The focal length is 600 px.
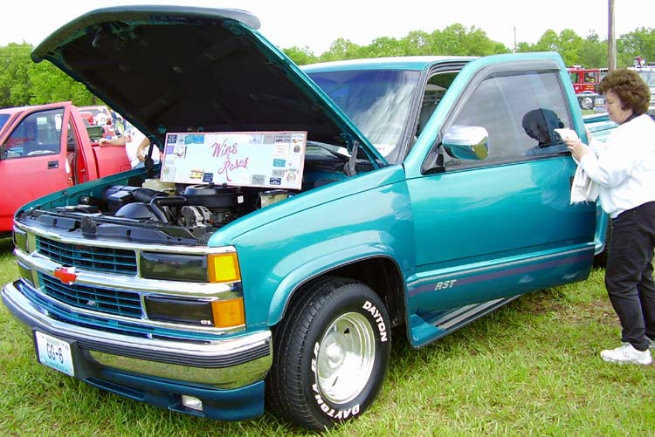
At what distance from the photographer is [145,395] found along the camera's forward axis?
2.76m

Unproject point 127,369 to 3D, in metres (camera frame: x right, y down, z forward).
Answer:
(-0.88, 0.67, 2.65)

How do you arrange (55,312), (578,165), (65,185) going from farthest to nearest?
(65,185), (578,165), (55,312)

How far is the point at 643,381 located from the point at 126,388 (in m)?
2.83

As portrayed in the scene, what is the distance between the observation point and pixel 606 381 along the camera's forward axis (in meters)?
3.46

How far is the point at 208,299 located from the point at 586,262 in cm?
279

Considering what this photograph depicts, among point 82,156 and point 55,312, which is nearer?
point 55,312

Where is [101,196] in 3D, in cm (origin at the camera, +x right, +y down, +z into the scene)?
(-155, -15, 410)

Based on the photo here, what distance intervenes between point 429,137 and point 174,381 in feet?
6.08

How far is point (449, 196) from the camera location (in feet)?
11.0

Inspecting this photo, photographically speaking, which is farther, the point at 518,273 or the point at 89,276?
the point at 518,273

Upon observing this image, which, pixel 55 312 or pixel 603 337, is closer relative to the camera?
pixel 55 312

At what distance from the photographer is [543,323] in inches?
172

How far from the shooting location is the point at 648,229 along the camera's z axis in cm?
352

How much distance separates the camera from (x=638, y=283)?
3.75 metres

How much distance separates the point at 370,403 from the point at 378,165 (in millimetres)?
1272

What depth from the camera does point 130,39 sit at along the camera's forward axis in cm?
337

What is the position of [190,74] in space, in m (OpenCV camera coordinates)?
(-0.85, -0.90, 3.73)

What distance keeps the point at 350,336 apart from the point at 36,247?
1.78 metres

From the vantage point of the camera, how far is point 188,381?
8.34 ft

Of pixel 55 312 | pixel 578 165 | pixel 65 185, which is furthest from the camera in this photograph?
pixel 65 185

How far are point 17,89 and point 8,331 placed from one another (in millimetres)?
55301

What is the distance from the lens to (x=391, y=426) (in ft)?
9.90
